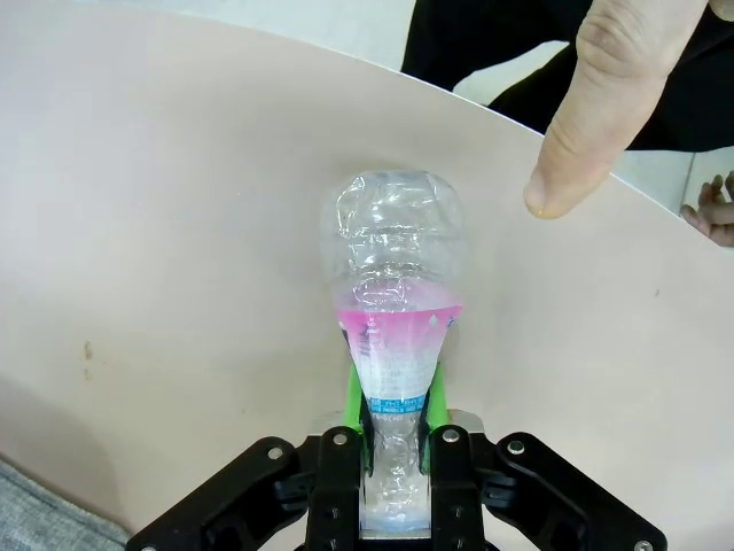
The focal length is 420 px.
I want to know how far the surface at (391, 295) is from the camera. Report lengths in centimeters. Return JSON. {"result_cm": 12.6}
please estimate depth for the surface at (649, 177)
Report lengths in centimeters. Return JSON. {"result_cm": 112.4}
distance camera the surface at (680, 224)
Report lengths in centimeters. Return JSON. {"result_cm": 18.8}
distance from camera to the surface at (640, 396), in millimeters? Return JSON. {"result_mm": 204}
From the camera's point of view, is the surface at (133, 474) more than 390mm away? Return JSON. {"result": false}
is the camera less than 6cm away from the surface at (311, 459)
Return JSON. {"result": false}
